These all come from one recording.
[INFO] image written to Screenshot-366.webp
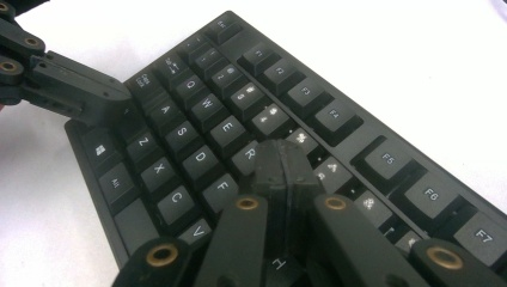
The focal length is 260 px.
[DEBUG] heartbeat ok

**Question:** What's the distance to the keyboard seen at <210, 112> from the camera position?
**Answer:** 0.131 metres

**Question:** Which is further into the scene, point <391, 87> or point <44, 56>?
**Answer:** point <391, 87>

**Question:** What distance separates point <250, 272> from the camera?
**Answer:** 0.047 metres

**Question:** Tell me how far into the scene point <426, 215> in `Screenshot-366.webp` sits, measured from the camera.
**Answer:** 0.090 metres

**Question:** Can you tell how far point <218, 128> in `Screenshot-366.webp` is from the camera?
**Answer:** 0.125 metres

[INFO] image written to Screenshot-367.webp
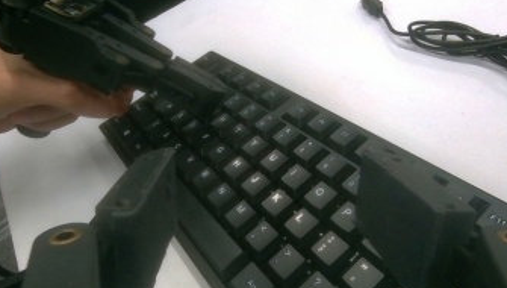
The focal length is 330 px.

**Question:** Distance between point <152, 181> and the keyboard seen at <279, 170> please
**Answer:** 0.126 metres

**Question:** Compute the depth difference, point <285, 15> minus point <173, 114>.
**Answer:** 0.115 metres

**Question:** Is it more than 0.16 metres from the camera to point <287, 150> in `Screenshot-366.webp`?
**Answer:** no

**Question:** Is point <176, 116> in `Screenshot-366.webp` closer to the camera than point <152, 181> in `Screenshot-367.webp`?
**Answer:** no

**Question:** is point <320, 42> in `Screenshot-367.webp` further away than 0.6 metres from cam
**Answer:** no

